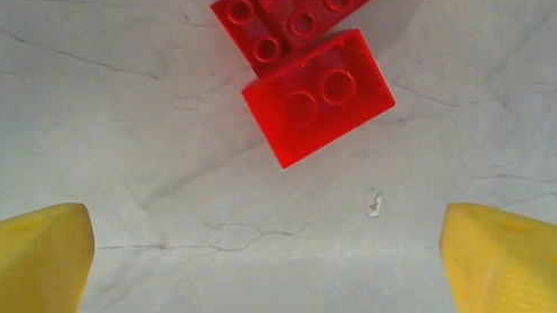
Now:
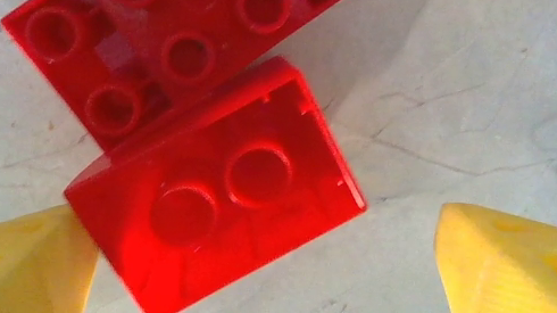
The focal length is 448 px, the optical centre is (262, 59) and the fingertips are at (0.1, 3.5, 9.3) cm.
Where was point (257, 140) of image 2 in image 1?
[337, 68]
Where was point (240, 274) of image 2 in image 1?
[328, 142]
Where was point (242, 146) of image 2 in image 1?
[329, 70]
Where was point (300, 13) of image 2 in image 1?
[357, 1]
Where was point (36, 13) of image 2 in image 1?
[231, 1]
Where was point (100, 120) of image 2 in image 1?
[260, 54]
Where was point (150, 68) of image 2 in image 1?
[283, 30]
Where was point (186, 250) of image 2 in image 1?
[301, 126]
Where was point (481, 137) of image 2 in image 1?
[456, 83]
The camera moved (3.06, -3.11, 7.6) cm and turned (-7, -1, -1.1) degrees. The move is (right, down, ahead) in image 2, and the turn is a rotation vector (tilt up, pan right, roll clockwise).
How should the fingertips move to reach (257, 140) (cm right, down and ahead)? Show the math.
Same point in image 1: (337, 68)
Lens distortion: small
Without the rotation = (337, 68) rotated by (7, 1, 1.1) degrees = (346, 15)
Shift in y = 15 - 140 = -125 px
Pixels from centre = 15 - 59 = -44 px
Depth = (focal length * move down - pixels from centre * move ahead) / shift = (448 * (-3.11) - (-44) * 7.6) / (-125) = (-1393.28 - (-334.4)) / (-125) = -1058.88 / (-125) = 8.5 cm
Right of the camera = (x - centre x) * depth / focal length = (257 - 262) * 8.5 / 448 = -0.1 cm
Down from the camera = (y - centre y) * depth / focal length = (140 - 59) * 8.5 / 448 = 1.5 cm
From the fingertips = (right, down, depth) - fingertips = (-0.1, 1.5, 8.5) - (0.1, 3.5, 9.3) = (-0.2, -2.0, -0.8) cm
Would the fingertips close on that exact spot? no
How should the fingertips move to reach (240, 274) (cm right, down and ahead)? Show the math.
Same point in image 1: (328, 142)
Lens distortion: small
Without the rotation = (328, 142) rotated by (7, 1, 1.1) degrees = (334, 88)
Shift in y = 88 - 274 = -186 px
Pixels from centre = 88 - 59 = 29 px
Depth = (focal length * move down - pixels from centre * move ahead) / shift = (448 * (-3.11) - 29 * 7.6) / (-186) = (-1393.28 - 220.4) / (-186) = -1613.68 / (-186) = 8.7 cm
Right of the camera = (x - centre x) * depth / focal length = (240 - 262) * 8.7 / 448 = -0.4 cm
Down from the camera = (y - centre y) * depth / focal length = (274 - 59) * 8.7 / 448 = 4.2 cm
From the fingertips = (right, down, depth) - fingertips = (-0.4, 4.2, 8.7) - (0.1, 3.5, 9.3) = (-0.5, 0.7, -0.6) cm
Would the fingertips close on that exact spot? yes
